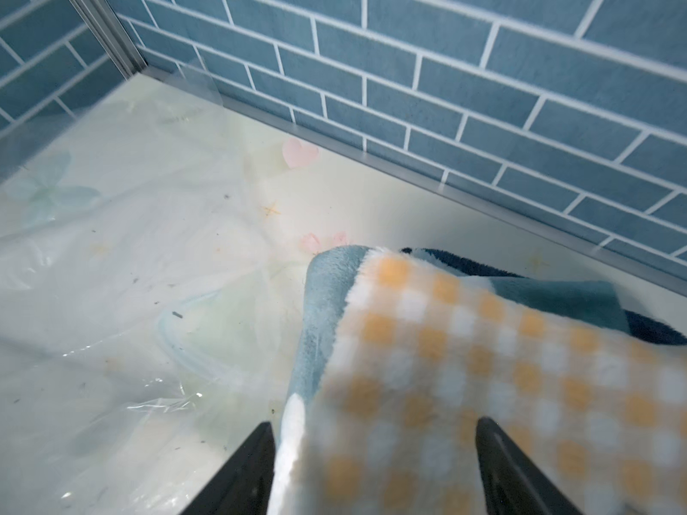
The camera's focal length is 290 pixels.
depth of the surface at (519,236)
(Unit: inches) Approximately 14.3 inches.
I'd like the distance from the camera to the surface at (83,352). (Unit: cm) Approximately 32.2 centimetres.
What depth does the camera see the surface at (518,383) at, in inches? Approximately 5.1 inches.
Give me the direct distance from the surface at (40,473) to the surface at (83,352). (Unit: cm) Approximately 9.8 centimetres.
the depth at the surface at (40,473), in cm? Approximately 27.7 centimetres.
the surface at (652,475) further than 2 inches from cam Yes.
